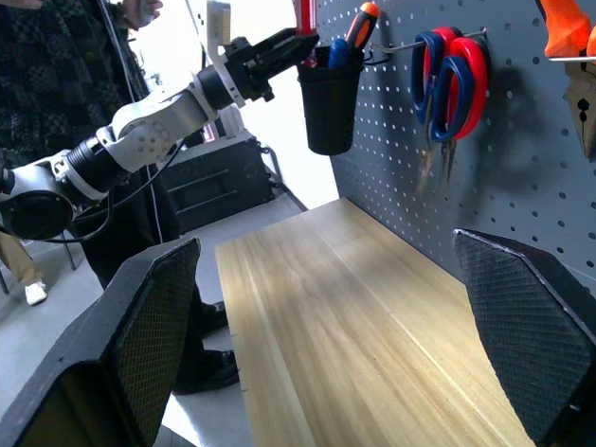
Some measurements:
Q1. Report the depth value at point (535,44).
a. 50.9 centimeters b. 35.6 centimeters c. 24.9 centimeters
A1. c. 24.9 centimeters

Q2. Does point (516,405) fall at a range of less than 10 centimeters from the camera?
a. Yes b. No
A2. a. Yes

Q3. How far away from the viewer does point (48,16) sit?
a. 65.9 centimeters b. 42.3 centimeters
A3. a. 65.9 centimeters

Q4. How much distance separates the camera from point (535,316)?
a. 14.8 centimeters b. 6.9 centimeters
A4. b. 6.9 centimeters

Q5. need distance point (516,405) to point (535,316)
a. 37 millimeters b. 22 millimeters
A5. b. 22 millimeters

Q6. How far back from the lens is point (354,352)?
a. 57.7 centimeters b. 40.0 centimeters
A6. b. 40.0 centimeters

